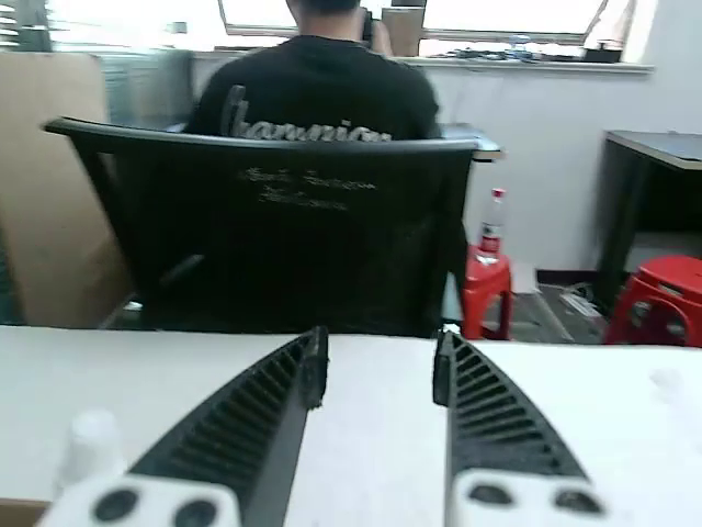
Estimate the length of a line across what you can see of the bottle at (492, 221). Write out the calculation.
Physical size: about 21.4 cm
Edge pixels: (485, 265), (498, 189)
Size in pixels = sqrt((498 - 485)^2 + (265 - 189)^2) = 77 px
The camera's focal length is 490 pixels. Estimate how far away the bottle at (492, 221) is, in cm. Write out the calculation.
Distance = focal length * physical size / size in pixels = 490 * 21.4 / 77 = 136.2 cm
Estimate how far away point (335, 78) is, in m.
0.74
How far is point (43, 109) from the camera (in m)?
1.02
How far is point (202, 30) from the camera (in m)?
1.74
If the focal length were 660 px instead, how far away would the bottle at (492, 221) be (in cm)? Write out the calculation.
Distance = focal length * physical size / size in pixels = 660 * 21.4 / 77 = 183.4 cm
